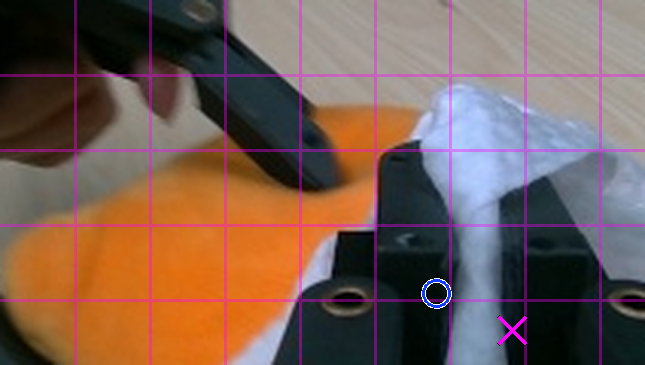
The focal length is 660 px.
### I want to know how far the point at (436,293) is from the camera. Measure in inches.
3 inches

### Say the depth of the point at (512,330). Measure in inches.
3 inches

